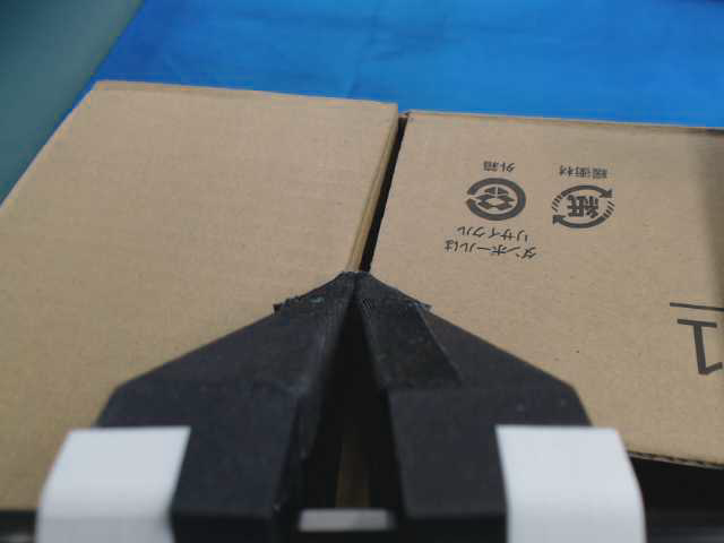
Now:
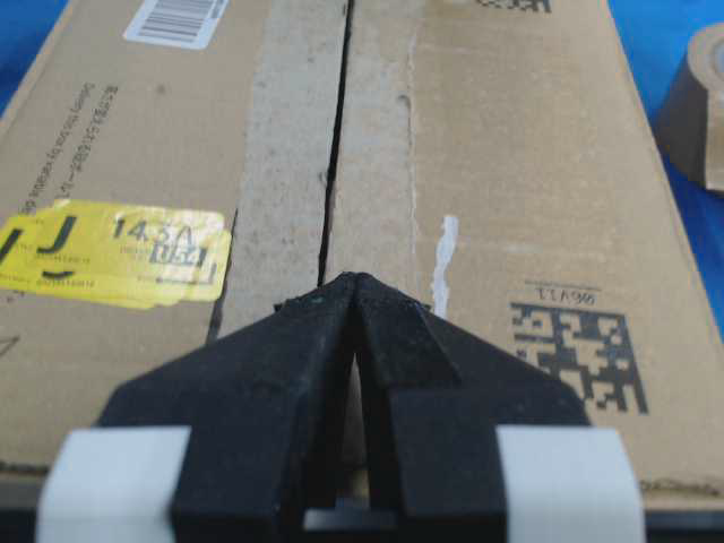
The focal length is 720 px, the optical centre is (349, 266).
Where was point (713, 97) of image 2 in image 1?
out of view
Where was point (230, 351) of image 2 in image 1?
on the gripper
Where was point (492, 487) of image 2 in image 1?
on the gripper
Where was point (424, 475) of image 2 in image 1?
on the gripper
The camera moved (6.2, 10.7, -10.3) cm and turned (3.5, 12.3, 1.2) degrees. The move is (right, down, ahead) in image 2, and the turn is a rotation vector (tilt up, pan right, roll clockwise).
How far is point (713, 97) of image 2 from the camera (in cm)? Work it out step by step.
Match in image 1: out of view, so can't triangulate
Depth ≈ 35.9 cm
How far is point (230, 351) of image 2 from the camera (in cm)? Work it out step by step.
Match in image 1: it moves with the camera, so can't triangulate
Depth ≈ 9.3 cm
